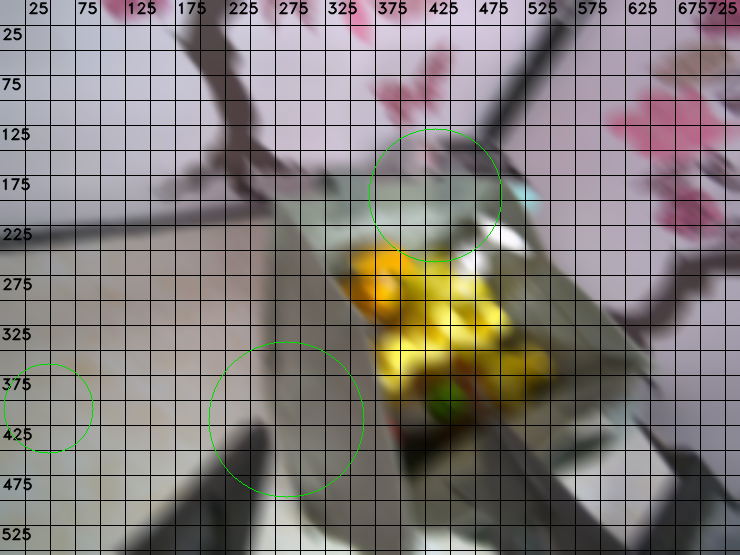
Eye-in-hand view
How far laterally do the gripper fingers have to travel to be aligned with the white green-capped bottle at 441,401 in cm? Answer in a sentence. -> Compared with the fingertips, the white green-capped bottle at 441,401 sits off to the side by 6.5 cm to the right.
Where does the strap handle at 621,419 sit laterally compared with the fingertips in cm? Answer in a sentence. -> The lateral move that lines the hand up with the strap handle at 621,419 is 16.4 cm to the right.
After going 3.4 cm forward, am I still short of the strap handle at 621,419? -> Yes.
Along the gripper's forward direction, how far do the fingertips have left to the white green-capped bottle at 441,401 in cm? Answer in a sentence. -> In the pointing direction, the distance still to close between the jaws and the white green-capped bottle at 441,401 is 14.6 cm.
